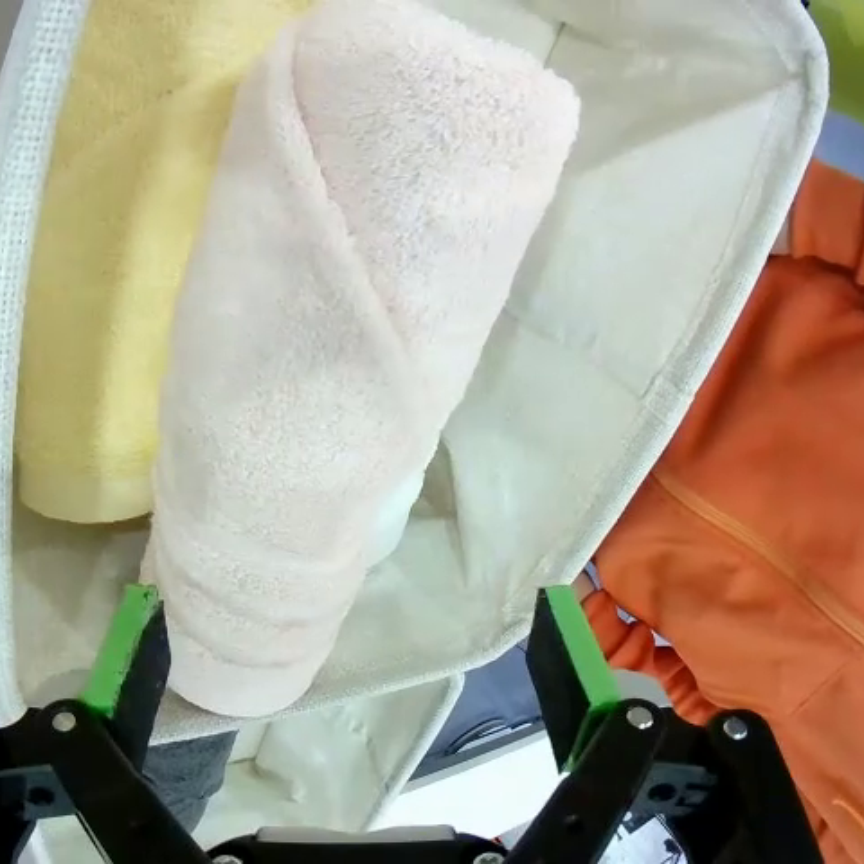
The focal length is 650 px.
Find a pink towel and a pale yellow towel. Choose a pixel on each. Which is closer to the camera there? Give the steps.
Pink towel: at (341, 324), depth ≈ 13.1 cm
Pale yellow towel: at (125, 216), depth ≈ 15.5 cm
Depths: 13.1 < 15.5
Closer to the camera: pink towel
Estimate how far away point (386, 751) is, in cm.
37.6
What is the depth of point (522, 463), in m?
0.276
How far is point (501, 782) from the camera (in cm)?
86.5
